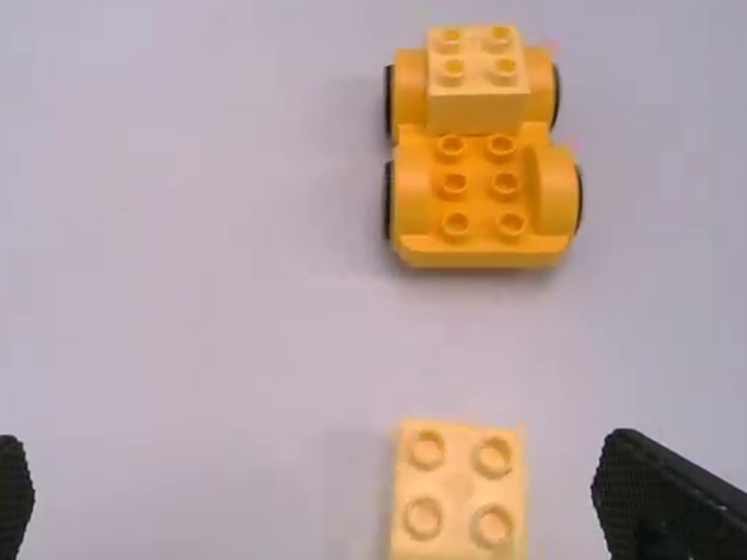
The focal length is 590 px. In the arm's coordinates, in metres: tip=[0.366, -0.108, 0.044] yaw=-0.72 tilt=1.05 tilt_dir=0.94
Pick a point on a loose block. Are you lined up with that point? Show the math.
Loose block: at (458, 510)
Where the gripper would land, going straight down: (364, 538)
Gap right in the picture ≈ 0.025 m
Gap up in the picture ≈ 0.002 m
Picture right, in the arm's axes = (cos(yaw), sin(yaw)) = (cos(-0.72), sin(-0.72)) = (0.752, -0.659)
Picture up, in the arm's axes = (-sin(yaw), cos(yaw)) = (0.659, 0.752)
Move = gap right × picture right + gap up × picture up = 0.025 × (0.752, -0.659) + 0.002 × (0.659, 0.752) = (0.020, -0.015) m
Goal = tip + move = (0.366, -0.108) + (0.020, -0.015) = (0.386, -0.123) m
Length of the move = √(0.020² + (-0.015)²) = 0.025 m
Lined up (within 0.02 m)? 0.025 ≥ 0.02, so no
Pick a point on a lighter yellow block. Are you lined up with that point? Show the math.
Lighter yellow block: at (476, 83)
Where the gripper would land, going straight down: (364, 538)
Gap right in the picture ≈ 0.048 m
Gap up in the picture ≈ 0.126 m
Picture right, in the arm's axes = (cos(yaw), sin(yaw)) = (cos(-0.72), sin(-0.72)) = (0.752, -0.659)
Picture up, in the arm's axes = (-sin(yaw), cos(yaw)) = (0.659, 0.752)
Move = gap right × picture right + gap up × picture up = 0.048 × (0.752, -0.659) + 0.126 × (0.659, 0.752) = (0.119, 0.063) m
Goal = tip + move = (0.366, -0.108) + (0.119, 0.063) = (0.485, -0.045) m
Length of the move = √(0.119² + 0.063²) = 0.135 m
Lined up (within 0.02 m)? 0.135 ≥ 0.02, so no
